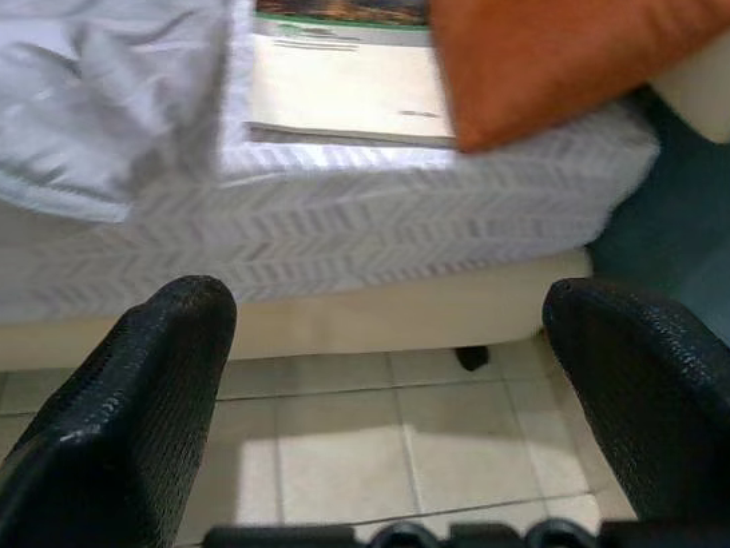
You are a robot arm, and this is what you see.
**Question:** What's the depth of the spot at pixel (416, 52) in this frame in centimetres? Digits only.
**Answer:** 58.2

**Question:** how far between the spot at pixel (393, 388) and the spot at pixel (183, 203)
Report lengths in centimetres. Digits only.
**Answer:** 50.3

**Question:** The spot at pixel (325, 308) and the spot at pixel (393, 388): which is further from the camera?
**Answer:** spot at pixel (393, 388)

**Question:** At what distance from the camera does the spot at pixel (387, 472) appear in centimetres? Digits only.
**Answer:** 79.4

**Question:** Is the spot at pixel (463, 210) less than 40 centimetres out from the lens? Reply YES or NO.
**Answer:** NO

